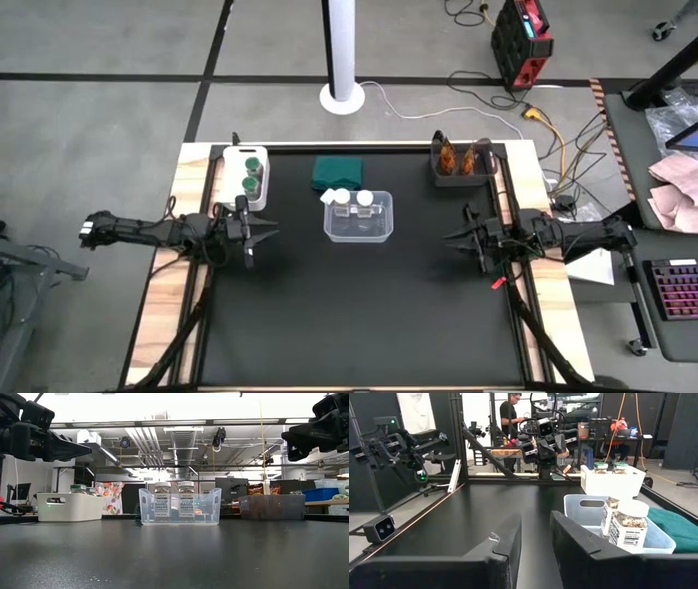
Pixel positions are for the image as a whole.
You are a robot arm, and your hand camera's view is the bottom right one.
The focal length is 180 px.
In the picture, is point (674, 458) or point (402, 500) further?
point (674, 458)

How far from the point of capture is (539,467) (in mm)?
755

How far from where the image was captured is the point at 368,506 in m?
2.312

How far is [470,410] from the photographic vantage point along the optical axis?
2800 millimetres

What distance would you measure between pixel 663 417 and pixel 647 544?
14.884ft

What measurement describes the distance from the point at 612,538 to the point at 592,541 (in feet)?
1.000

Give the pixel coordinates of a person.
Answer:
(514, 417)

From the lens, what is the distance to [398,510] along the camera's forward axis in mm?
2473

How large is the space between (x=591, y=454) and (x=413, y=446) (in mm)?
3587

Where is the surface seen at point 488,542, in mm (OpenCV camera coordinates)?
(-13, 20, 67)

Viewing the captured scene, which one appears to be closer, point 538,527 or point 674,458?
point 538,527

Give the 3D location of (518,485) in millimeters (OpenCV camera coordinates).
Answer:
(-14, -22, 748)

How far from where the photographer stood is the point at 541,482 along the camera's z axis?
75.7 centimetres

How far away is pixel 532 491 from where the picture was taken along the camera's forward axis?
66.4cm

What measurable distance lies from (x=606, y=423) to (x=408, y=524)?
12.739ft

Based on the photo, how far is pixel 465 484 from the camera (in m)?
0.785

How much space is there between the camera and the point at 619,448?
367.3 cm

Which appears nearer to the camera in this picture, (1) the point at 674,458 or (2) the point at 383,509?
(2) the point at 383,509
